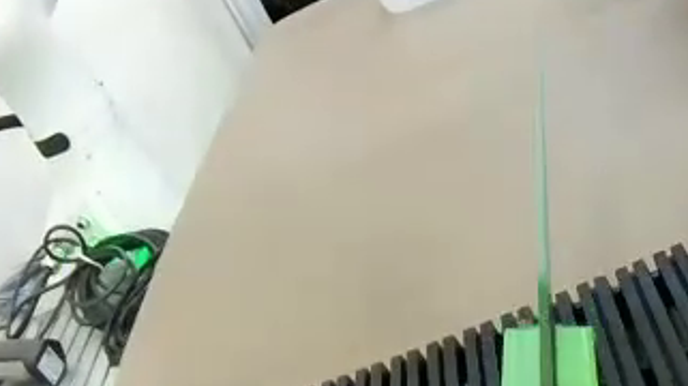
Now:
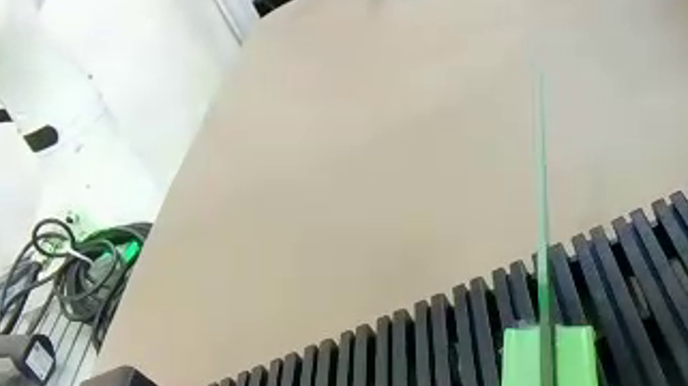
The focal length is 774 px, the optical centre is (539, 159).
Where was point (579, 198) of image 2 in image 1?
[584, 242]
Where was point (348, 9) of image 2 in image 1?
[358, 24]
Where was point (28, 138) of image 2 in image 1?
[40, 144]
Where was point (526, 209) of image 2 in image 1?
[533, 250]
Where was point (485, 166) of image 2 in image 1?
[494, 202]
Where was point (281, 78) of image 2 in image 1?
[292, 94]
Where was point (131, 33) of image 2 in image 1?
[140, 30]
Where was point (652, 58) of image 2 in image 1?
[657, 97]
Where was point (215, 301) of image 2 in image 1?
[232, 326]
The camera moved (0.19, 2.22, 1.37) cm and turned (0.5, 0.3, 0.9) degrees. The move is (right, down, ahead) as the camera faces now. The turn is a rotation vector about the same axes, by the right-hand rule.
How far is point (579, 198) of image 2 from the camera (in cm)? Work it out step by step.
Same point in image 1: (584, 242)
Lens distortion: small
Without the rotation = (584, 242) rotated by (-0.5, -0.3, -0.9) degrees = (581, 248)
Parallax in y = 248 - 198 = 50 px
Pixels from centre = 248 - 159 = 89 px
Depth = (focal length * move down - pixels from centre * move ahead) / parallax = (774 * 2.22 - 89 * 1.37) / 50 = (1718.28 - 121.93) / 50 = 1596.35 / 50 = 31.9 cm
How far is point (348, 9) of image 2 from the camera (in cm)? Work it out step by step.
Same point in image 1: (358, 24)
Lens distortion: too large to triangulate
Depth by eye ≈ 76.7 cm
